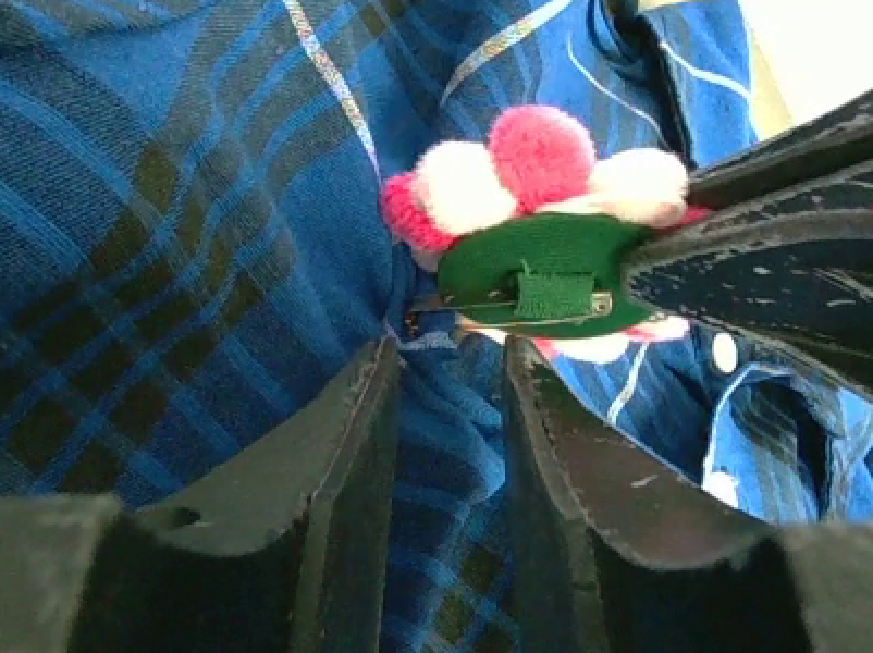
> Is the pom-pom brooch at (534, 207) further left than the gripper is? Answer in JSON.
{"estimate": false}
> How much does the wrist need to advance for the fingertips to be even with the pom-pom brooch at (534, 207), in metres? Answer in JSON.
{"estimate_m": 0.012}
